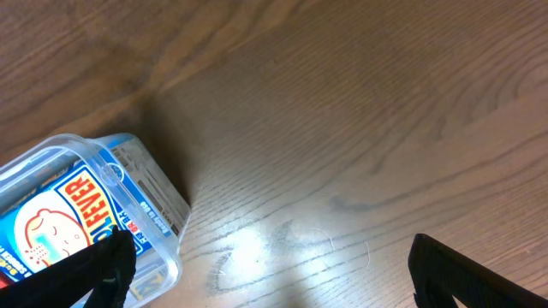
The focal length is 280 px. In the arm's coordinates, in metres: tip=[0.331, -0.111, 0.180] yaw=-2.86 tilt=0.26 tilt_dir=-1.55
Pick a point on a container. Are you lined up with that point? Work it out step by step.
Container: pixel (84, 185)
Where the gripper would land: (259, 153)
Error right in the picture ~ -0.145 m
Error up in the picture ~ -0.016 m
Picture right, in the arm's axes = (cos(yaw), sin(yaw)) = (cos(-2.86), sin(-2.86)) = (-0.961, -0.278)
Picture up, in the arm's axes = (-sin(yaw), cos(yaw)) = (0.278, -0.961)
Move = error right * picture right + error up * picture up = -0.145 * (-0.961, -0.278) + (-0.016) * (0.278, -0.961) = (0.135, 0.056) m
New position = tip + move = (0.331, -0.111) + (0.135, 0.056) = (0.466, -0.055) m
Length of the move = sqrt(0.135**2 + 0.056**2) = 0.146 m
Lined up (within 0.02 m)? 0.146 >= 0.02, so no
